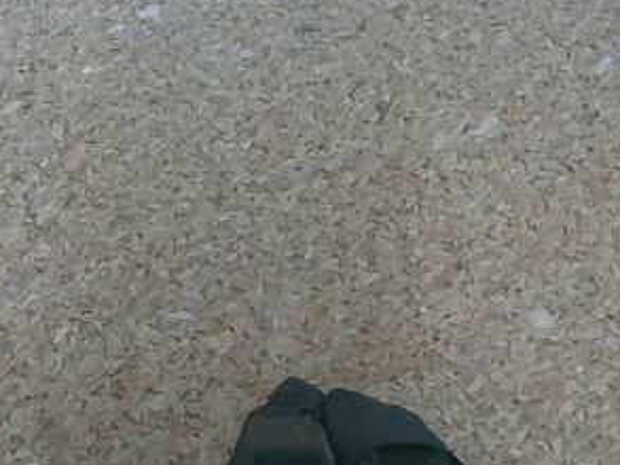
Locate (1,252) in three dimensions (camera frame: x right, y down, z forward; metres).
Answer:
(-0.046, 0.003, 0.121)

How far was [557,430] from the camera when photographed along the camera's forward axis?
10.8 cm

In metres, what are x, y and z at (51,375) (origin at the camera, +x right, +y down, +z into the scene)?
(-0.035, 0.019, 0.110)

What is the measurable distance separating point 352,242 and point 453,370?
25 mm

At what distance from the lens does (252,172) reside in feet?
0.434

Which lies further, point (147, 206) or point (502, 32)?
point (502, 32)

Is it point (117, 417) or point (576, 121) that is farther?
point (576, 121)

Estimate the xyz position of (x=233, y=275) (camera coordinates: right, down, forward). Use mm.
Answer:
(-11, 6, 121)

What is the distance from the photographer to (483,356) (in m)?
0.115

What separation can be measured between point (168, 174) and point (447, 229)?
0.044 m

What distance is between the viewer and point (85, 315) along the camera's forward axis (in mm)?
115

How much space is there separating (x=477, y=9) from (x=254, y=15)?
0.040 metres

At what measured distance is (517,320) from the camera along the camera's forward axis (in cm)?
11.8

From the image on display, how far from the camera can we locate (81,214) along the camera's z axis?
126 millimetres

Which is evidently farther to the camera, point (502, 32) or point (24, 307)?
point (502, 32)

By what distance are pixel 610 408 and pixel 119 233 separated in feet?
0.241

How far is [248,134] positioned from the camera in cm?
13.7

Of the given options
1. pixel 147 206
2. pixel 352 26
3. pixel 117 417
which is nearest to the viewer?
pixel 117 417

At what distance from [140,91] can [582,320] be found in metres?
0.079

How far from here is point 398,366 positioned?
113 millimetres

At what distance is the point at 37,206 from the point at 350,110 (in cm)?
5.3

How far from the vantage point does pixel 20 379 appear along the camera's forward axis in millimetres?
109

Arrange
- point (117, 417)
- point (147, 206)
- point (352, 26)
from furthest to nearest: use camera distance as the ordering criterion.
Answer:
point (352, 26) → point (147, 206) → point (117, 417)
